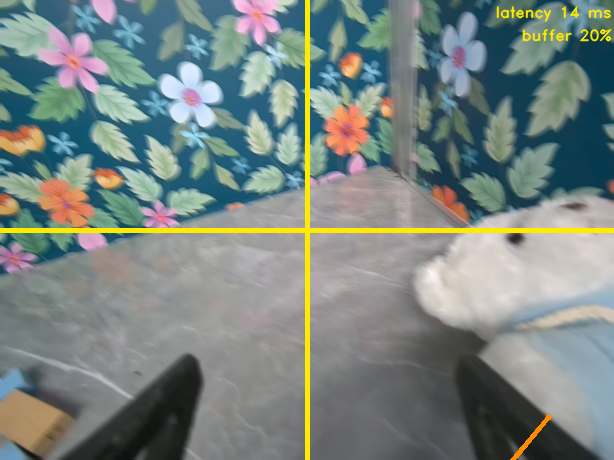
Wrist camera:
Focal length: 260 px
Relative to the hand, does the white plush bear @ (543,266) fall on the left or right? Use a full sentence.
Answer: Relative to the end effector, the white plush bear @ (543,266) falls on the right.
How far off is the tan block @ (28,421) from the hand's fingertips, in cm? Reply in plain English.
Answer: Straight-line range from the fingertips to the tan block @ (28,421): 28.7 cm.
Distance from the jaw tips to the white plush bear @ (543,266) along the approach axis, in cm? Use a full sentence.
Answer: The forward distance from the fingertips along the gripper's axis to the white plush bear @ (543,266) is 6.3 cm.
